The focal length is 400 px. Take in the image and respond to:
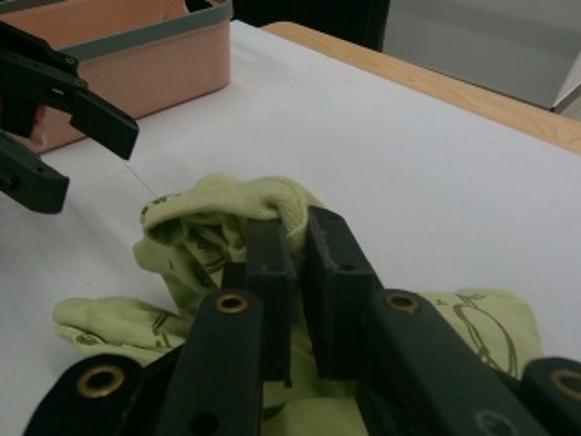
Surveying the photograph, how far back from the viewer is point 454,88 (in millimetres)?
490

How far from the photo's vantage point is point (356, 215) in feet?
0.974

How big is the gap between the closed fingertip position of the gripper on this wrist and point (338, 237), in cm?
2.4

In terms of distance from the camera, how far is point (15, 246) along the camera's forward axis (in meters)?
0.267

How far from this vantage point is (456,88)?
0.490m

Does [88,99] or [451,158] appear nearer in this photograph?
[88,99]

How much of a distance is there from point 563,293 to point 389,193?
126 millimetres

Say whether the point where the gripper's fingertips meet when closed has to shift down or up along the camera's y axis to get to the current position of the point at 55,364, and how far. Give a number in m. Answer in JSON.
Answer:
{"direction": "down", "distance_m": 0.075}

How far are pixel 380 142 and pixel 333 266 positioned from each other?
306 millimetres

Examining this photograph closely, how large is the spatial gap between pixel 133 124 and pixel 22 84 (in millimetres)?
61

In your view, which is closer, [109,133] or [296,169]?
[109,133]

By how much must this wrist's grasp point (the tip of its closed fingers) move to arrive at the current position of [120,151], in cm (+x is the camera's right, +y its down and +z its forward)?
(-9.8, -4.5, 11.1)

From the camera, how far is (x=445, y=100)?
1.521 ft

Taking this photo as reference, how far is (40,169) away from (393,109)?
0.336 m

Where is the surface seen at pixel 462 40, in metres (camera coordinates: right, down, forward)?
(0.687, -0.715, 1.651)

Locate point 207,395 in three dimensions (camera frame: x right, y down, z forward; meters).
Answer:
(-0.010, 0.022, 0.047)

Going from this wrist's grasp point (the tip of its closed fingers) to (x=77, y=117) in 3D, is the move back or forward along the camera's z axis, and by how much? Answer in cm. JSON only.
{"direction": "forward", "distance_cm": 10.1}

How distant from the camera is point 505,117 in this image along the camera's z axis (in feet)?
1.437

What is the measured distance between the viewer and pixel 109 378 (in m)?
0.054

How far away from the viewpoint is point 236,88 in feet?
1.451

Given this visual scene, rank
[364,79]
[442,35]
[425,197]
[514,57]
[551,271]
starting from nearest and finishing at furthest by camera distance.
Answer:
1. [551,271]
2. [425,197]
3. [364,79]
4. [514,57]
5. [442,35]

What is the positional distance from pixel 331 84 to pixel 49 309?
1.174 ft

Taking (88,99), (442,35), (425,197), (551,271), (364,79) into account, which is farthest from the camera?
(442,35)

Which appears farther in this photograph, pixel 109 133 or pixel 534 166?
pixel 534 166

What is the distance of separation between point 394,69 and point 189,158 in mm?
320

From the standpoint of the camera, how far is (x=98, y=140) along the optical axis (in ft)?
0.727

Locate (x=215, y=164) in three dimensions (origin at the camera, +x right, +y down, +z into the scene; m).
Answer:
(-0.066, -0.047, 0.340)
